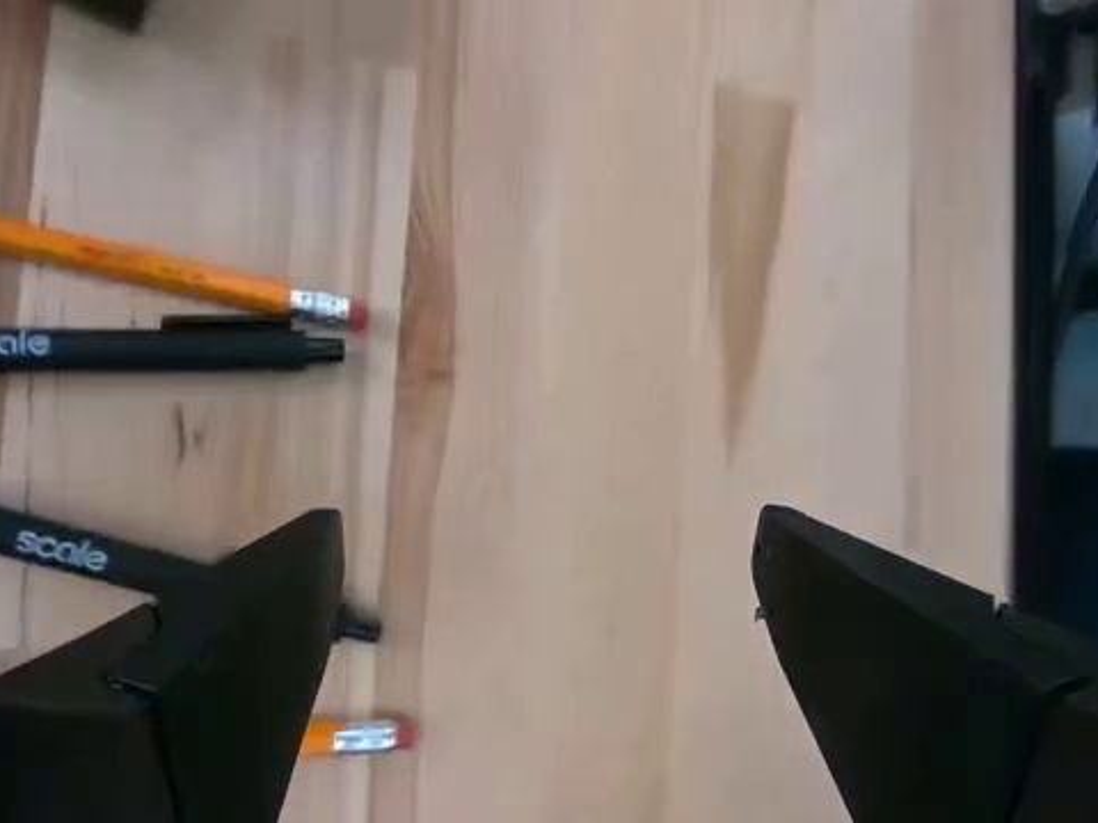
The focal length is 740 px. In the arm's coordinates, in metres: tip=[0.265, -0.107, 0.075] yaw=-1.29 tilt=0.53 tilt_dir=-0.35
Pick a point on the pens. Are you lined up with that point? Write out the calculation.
Pens: pixel (37, 350)
Spot straight below the gripper: (422, 515)
Offset right in the image: about -0.089 m
Offset up in the image: about 0.038 m
Image right, in the arm's axes = (cos(yaw), sin(yaw)) = (cos(-1.29), sin(-1.29)) = (0.277, -0.961)
Image up, in the arm's axes = (-sin(yaw), cos(yaw)) = (0.961, 0.277)
Move = offset right * image right + offset up * image up = -0.089 * (0.277, -0.961) + 0.038 * (0.961, 0.277) = (0.012, 0.096) m
Goal = tip + move = (0.265, -0.107) + (0.012, 0.096) = (0.277, -0.011) m
Distance to move = sqrt(0.012^2 + 0.096^2) = 0.097 m
Lined up (within 0.02 m)? 0.097 >= 0.02, so no
